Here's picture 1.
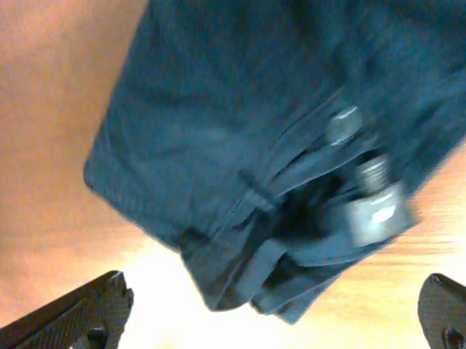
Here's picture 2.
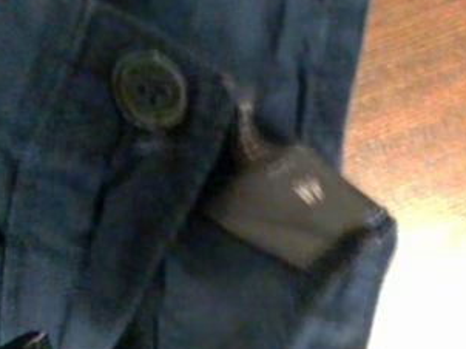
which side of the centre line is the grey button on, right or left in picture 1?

right

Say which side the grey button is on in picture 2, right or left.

left

